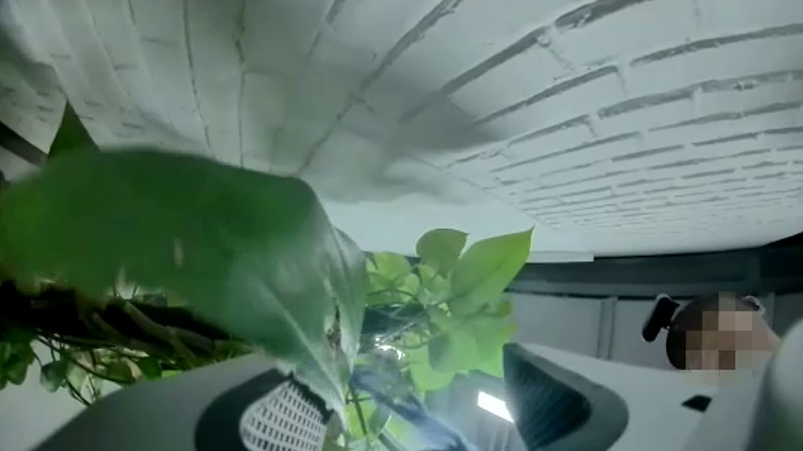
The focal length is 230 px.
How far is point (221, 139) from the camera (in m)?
0.31
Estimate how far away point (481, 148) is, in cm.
32.9
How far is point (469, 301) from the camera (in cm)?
39.7
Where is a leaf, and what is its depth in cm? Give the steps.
Position in the image: (490, 262)
Endpoints: (456, 312), (511, 233)
Apparent size = sqrt((511 - 456)^2 + (312 - 233)^2) = 96 px
Physical size: about 17.9 cm
Depth = focal length * physical size / apparent size = 230 * 17.9 / 96 = 42.9 cm
